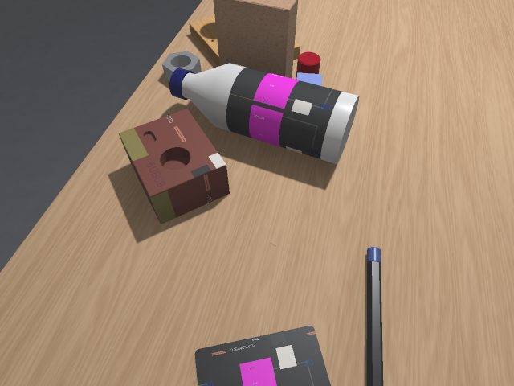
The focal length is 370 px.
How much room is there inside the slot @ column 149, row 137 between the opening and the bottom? Approximately 0.3 centimetres
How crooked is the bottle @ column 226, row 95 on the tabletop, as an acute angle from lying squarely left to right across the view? Approximately 24 degrees
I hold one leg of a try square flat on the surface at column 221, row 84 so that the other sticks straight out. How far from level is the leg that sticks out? Approximately 58 degrees
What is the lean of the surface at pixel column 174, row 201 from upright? Approximately 0 degrees
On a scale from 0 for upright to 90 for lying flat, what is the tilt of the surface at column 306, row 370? Approximately 90 degrees
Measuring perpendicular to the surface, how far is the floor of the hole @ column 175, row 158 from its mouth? Approximately 1.2 centimetres
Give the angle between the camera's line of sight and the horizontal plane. Approximately 53 degrees
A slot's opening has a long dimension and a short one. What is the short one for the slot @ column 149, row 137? Approximately 0.9 centimetres
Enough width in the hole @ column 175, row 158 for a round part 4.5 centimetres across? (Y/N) N
